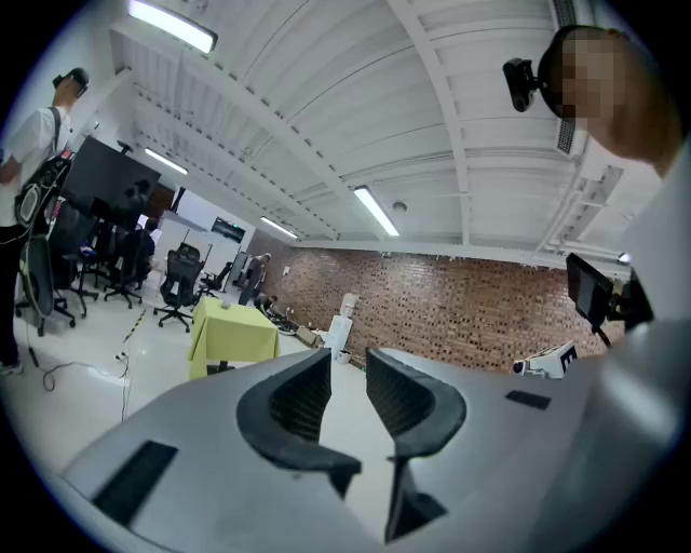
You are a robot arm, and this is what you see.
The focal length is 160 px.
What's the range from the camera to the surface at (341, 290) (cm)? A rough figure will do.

379 cm

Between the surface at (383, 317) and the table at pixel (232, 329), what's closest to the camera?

the table at pixel (232, 329)

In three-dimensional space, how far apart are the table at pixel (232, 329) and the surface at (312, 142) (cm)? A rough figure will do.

228 cm

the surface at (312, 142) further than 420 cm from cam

nope

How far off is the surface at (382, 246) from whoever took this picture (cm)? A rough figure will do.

349 cm

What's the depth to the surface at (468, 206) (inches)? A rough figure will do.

67 in

